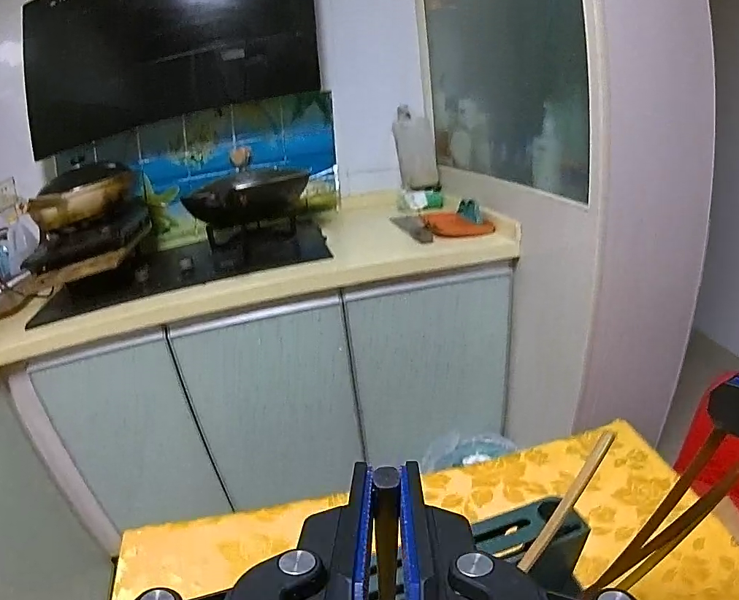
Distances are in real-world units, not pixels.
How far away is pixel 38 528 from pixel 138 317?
1.876ft

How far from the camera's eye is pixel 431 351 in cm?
99.3

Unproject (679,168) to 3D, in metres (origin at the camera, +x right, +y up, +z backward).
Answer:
(0.555, 0.265, -0.654)

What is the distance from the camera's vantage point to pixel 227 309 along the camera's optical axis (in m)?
0.85

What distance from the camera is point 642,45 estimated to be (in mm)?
557

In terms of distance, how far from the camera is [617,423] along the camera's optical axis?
52.1 cm

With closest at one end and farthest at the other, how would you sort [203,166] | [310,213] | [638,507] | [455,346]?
1. [638,507]
2. [455,346]
3. [203,166]
4. [310,213]

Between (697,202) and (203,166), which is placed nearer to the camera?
(697,202)

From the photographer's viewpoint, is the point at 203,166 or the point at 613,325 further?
the point at 203,166

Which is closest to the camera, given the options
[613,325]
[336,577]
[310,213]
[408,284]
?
[336,577]

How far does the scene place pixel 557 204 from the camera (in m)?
0.77

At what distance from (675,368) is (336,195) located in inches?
41.84

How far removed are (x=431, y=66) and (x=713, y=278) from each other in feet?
5.38

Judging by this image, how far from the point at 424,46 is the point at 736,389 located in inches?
55.04

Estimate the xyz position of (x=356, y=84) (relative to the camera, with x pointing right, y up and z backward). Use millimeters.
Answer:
(-43, 664, -1263)

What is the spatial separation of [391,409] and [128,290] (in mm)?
664

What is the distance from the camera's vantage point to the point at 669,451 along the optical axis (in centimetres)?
121.2

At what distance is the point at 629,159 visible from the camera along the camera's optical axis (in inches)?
24.67

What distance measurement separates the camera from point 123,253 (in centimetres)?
88.8

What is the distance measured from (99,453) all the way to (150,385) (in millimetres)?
253

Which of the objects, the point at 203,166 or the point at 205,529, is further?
the point at 203,166

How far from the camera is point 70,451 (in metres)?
0.86

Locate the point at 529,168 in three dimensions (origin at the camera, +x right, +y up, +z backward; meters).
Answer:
(0.326, 0.283, -0.866)
